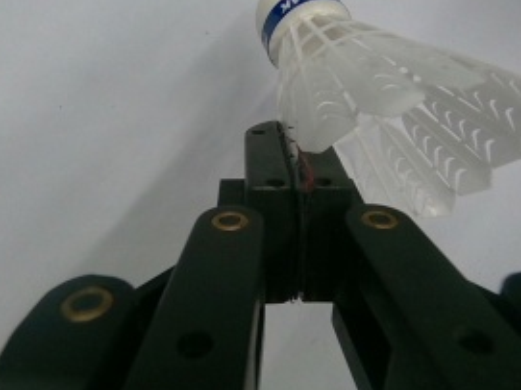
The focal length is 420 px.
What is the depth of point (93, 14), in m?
0.155
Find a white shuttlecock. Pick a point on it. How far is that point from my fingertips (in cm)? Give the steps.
Where the fingertips would meet: at (278, 164), depth ≈ 10.8 cm
White shuttlecock: at (425, 116), depth ≈ 9.8 cm
Ahead = object depth − fingertip depth = 9.8 − 10.8 = -1.0 cm
Right of the fingertips ≈ 3.4 cm
Down from the fingertips ≈ -1.1 cm
Total distance = √(ahead² + right² + down²) = √((-1.0)² + 3.4² + (-1.1)²) = 3.7 cm
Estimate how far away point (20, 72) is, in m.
0.146
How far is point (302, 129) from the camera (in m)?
0.096
